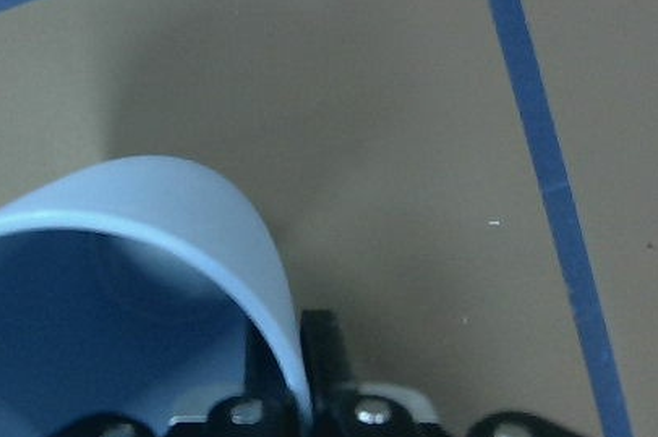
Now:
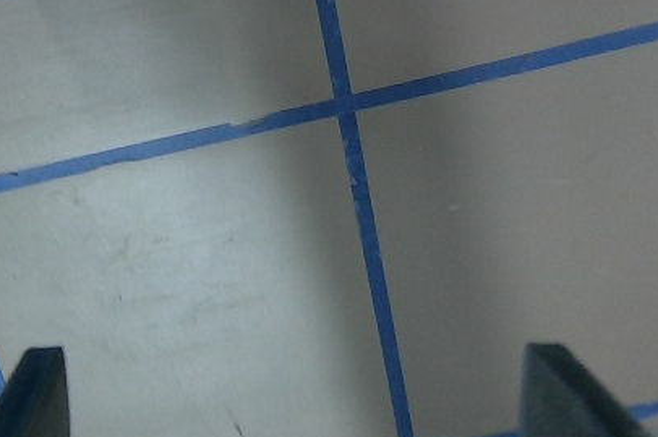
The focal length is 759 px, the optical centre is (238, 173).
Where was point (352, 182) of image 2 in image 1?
out of view
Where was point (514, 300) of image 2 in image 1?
out of view
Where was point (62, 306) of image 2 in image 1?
out of view
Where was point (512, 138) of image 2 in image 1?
out of view
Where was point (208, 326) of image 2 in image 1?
out of view
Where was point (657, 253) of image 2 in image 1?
out of view
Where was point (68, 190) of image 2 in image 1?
out of view
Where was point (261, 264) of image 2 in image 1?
out of view
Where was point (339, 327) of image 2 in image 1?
out of view
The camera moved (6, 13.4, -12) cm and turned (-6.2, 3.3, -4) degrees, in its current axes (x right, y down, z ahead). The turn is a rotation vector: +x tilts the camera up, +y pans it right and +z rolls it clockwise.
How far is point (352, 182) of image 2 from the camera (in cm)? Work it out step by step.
Match in image 1: out of view, so can't triangulate
Estimated depth ≈ 42.4 cm
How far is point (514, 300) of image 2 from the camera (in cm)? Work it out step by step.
Match in image 1: out of view, so can't triangulate
Estimated depth ≈ 44.6 cm
